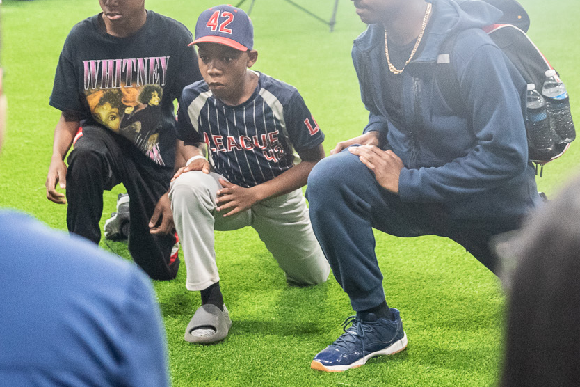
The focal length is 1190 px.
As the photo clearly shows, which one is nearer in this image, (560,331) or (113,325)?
(560,331)

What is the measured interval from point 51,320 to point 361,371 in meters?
2.31

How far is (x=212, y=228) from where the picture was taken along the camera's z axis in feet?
12.3

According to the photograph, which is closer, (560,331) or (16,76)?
(560,331)

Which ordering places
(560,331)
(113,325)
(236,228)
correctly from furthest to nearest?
(236,228) → (113,325) → (560,331)

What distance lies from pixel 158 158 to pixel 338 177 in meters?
0.95

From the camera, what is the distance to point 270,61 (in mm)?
7504

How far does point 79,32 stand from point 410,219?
137 centimetres

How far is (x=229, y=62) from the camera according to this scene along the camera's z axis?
363 cm

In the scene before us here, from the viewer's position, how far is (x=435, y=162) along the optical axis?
347 centimetres

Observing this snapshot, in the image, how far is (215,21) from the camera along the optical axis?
3615mm

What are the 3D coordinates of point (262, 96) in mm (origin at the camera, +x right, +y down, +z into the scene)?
(-85, -306, 3748)

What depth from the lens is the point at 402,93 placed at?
347 centimetres

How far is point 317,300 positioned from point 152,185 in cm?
71

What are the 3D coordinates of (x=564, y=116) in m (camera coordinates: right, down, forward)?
(0.82, -0.23, 3.48)

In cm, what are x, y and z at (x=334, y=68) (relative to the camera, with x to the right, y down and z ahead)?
(27, -77, 729)

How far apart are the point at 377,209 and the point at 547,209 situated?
2660 mm

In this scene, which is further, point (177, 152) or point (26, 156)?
point (26, 156)

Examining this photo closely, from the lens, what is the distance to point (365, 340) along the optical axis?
3483 mm

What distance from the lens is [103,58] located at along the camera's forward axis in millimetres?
4085

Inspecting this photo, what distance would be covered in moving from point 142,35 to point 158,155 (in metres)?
0.41

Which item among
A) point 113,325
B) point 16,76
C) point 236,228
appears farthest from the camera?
point 16,76

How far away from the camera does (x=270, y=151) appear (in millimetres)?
3762
